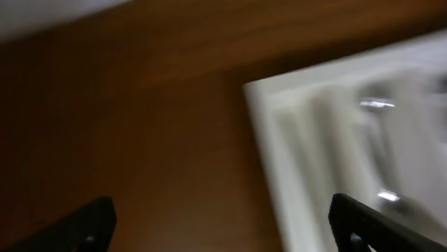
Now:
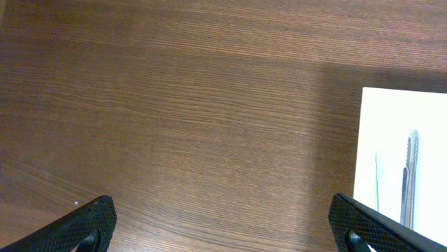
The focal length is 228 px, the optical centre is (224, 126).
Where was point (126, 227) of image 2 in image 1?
out of view
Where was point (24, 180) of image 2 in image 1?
out of view
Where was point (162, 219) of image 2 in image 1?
out of view
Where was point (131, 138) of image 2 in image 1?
[78, 195]
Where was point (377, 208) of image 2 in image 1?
[313, 184]
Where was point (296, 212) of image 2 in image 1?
[242, 213]
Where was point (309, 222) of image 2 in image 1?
[256, 219]
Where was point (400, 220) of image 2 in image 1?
[335, 188]
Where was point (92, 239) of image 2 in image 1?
on the gripper
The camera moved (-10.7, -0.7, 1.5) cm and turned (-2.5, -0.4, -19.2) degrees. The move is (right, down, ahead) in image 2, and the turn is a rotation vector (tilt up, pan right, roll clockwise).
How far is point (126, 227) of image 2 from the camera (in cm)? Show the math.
In image 1: out of view, so can't triangulate
Estimated depth ≈ 33.3 cm
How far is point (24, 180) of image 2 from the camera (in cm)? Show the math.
In image 1: out of view, so can't triangulate
Estimated depth ≈ 36.5 cm
